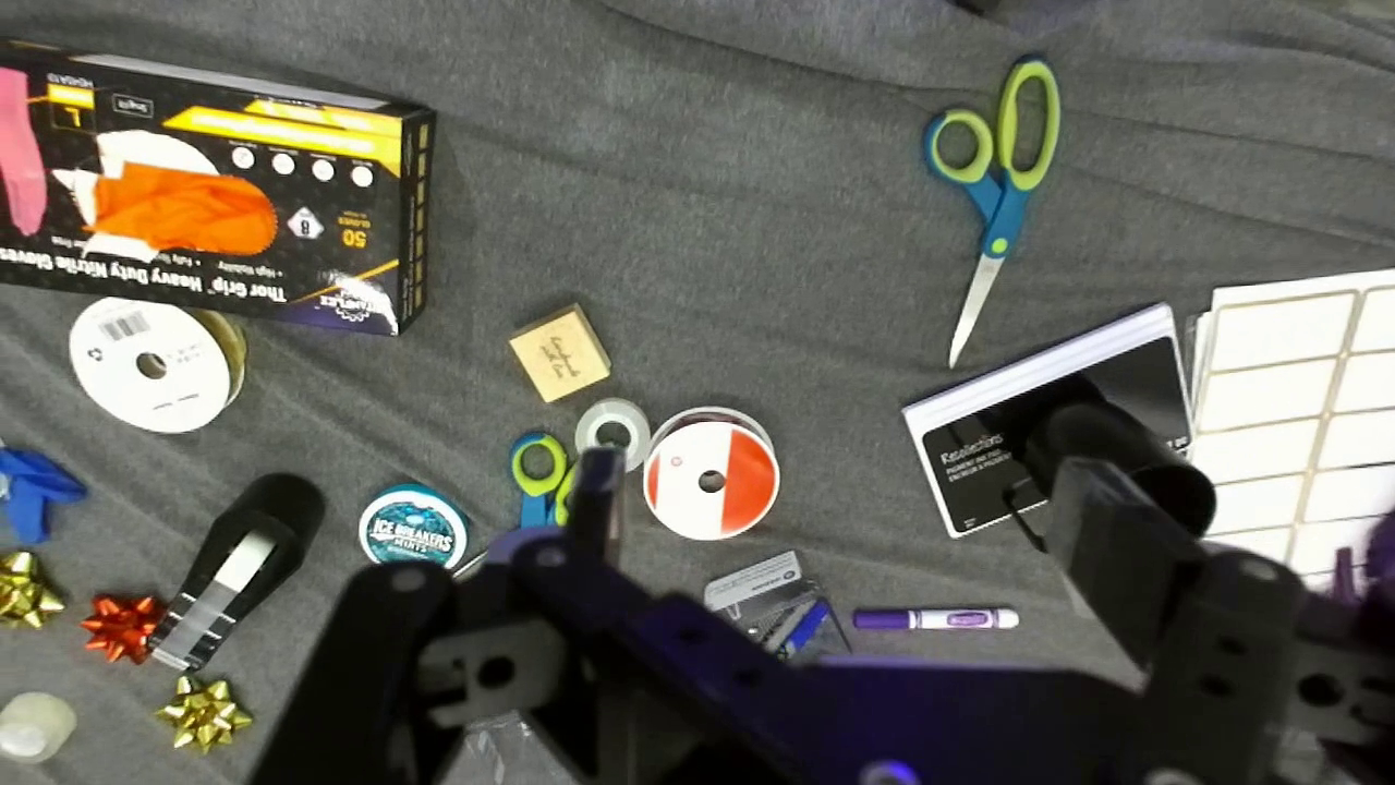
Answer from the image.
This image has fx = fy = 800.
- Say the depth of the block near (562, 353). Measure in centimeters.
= 53.0
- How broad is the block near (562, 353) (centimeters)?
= 5.5
